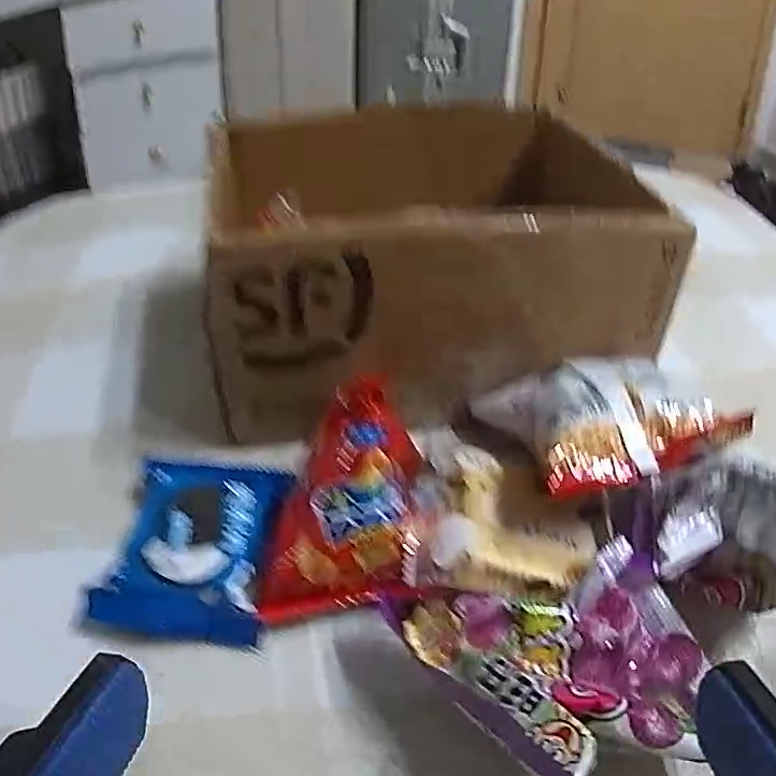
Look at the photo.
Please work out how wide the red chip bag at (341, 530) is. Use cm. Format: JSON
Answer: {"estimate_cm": 4.2}
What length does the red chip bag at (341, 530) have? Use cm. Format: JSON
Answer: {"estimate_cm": 8.3}
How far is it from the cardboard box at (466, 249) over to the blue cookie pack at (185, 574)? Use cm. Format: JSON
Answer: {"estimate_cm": 15.6}
